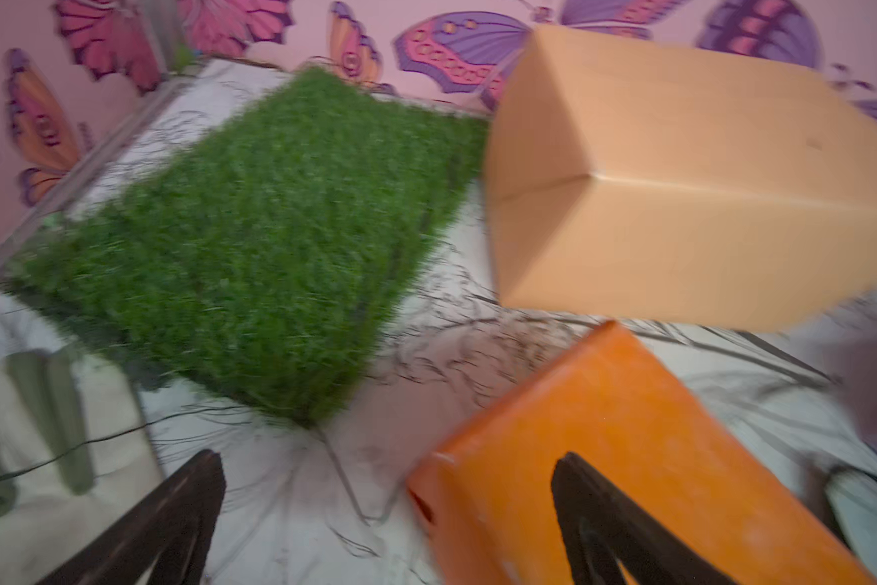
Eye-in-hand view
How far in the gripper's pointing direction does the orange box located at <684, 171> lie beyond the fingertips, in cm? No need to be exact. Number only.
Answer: 12
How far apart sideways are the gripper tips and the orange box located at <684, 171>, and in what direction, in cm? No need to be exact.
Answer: 16 to the right
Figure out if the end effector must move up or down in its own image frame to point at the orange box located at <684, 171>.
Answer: up
